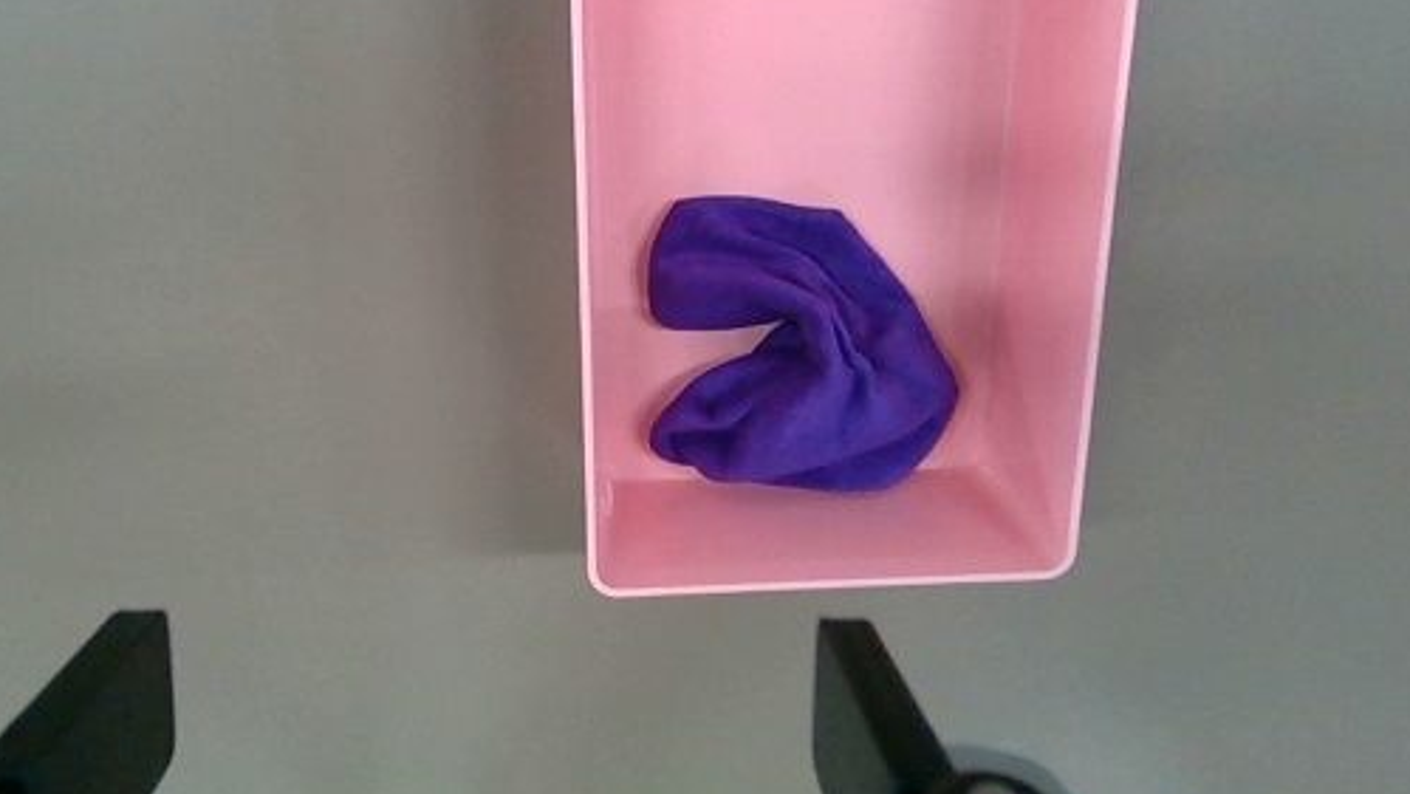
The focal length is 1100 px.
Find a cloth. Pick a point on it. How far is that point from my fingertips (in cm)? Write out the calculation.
Where the fingertips would meet: at (505, 642), depth ~ 16.4 cm
Cloth: at (798, 385), depth ~ 55.6 cm
Ahead = object depth - fingertip depth = 55.6 - 16.4 = 39.2 cm
Right of the fingertips ~ 12.3 cm
Down from the fingertips ~ 1.2 cm
Distance = sqrt(ahead**2 + right**2 + down**2) = sqrt(39.2**2 + 12.3**2 + 1.2**2) = 41.1 cm
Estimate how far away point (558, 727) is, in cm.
67.2
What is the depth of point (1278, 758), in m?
0.686
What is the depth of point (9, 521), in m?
0.626
